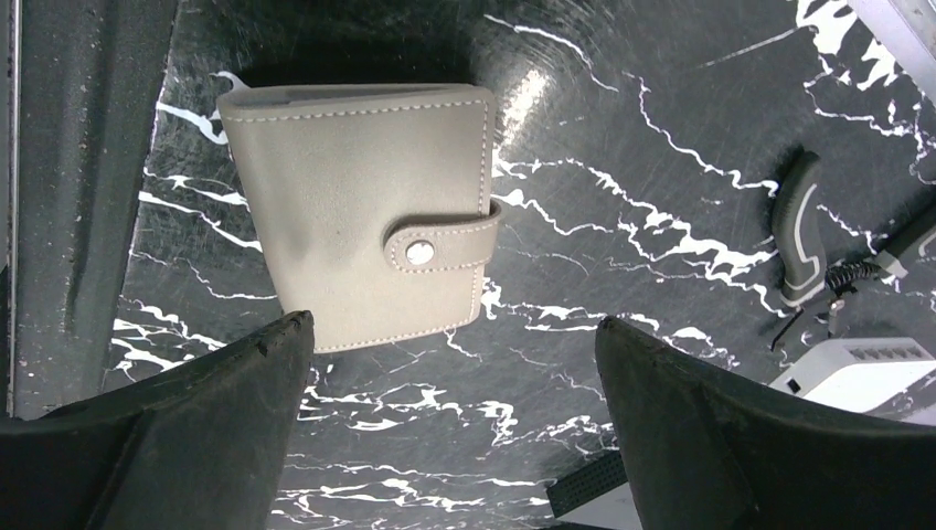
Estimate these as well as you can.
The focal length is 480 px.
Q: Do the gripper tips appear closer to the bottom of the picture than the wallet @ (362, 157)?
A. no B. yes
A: B.
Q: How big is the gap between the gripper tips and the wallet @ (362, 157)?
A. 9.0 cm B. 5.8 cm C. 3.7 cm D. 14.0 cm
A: B.
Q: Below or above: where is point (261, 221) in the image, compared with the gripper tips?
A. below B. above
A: B.
